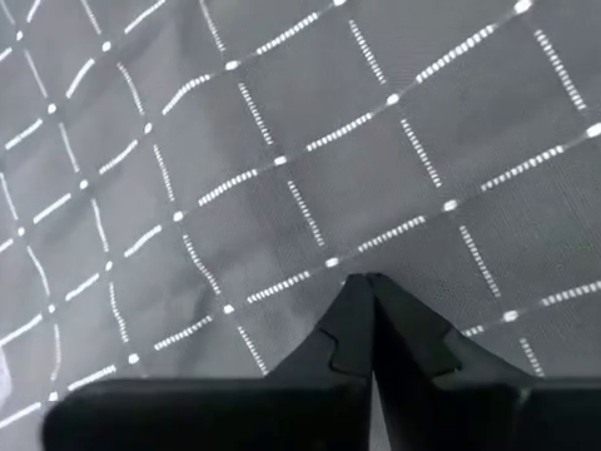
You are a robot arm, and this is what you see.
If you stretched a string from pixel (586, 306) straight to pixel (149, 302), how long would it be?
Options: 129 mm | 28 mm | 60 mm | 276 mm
129 mm
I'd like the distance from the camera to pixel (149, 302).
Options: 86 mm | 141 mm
141 mm
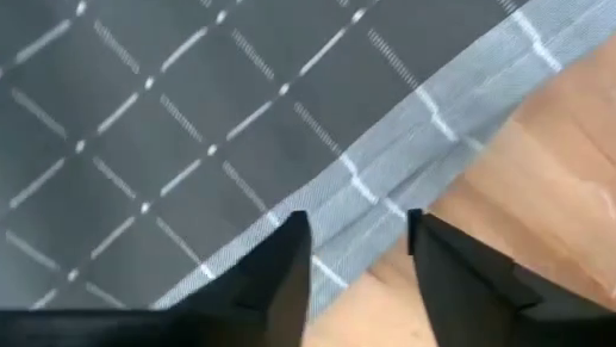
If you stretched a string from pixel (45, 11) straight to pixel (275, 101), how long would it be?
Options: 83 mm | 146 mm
83 mm
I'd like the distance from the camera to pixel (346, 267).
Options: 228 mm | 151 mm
151 mm
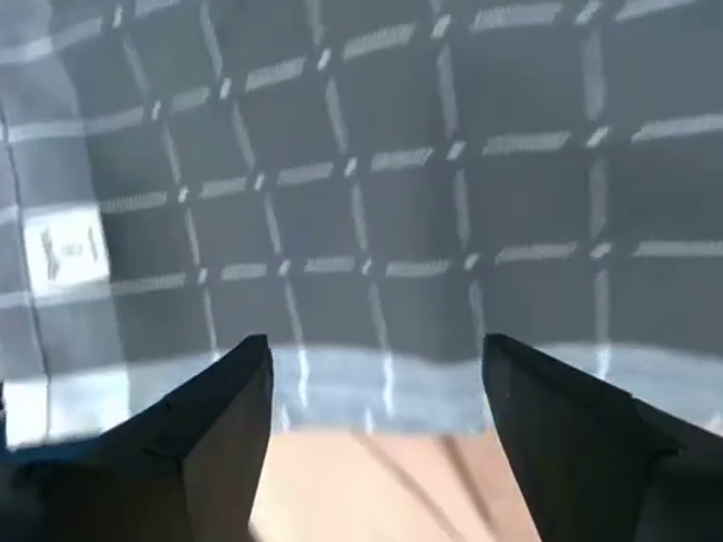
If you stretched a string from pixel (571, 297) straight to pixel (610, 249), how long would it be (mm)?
17 mm
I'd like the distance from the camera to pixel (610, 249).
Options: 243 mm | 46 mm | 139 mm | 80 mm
139 mm
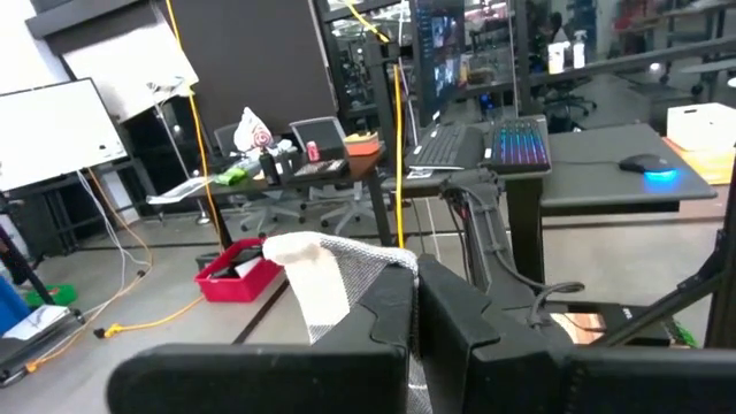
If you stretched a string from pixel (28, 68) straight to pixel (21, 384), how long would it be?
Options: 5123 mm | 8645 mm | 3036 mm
3036 mm
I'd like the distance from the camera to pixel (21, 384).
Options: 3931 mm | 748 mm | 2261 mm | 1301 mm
2261 mm
